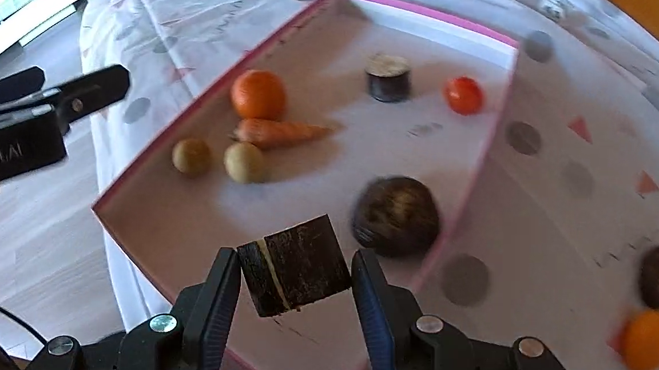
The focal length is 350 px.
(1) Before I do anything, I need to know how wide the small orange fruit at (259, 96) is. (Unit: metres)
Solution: 0.039
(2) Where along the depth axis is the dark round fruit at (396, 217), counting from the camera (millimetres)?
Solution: 173
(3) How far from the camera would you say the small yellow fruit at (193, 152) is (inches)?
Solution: 8.9
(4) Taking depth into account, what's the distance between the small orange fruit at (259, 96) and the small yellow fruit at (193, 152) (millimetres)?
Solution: 59
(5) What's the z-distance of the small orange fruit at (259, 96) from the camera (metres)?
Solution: 0.236
